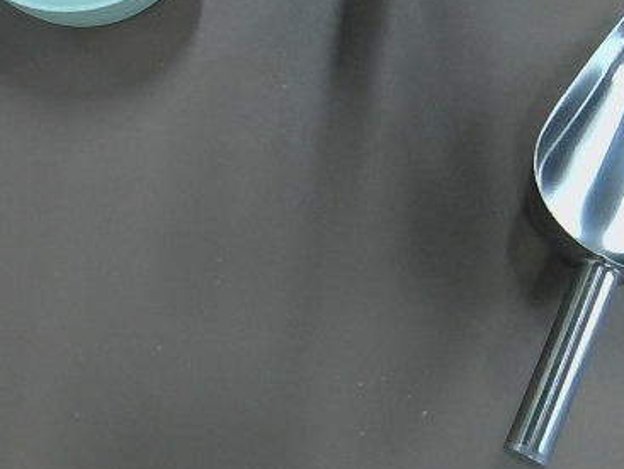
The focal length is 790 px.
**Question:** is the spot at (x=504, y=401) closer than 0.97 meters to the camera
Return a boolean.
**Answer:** true

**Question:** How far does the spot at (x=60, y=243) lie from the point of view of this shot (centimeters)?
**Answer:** I'd estimate 40.5 centimeters.

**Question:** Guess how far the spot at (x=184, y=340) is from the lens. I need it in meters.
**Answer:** That's 0.396 meters.

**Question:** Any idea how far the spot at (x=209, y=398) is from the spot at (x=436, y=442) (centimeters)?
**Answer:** I'd say 11.2 centimeters.

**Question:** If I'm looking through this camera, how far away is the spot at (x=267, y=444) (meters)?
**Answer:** Approximately 0.386 meters.

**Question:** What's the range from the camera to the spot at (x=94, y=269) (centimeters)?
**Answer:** I'd estimate 40.3 centimeters.

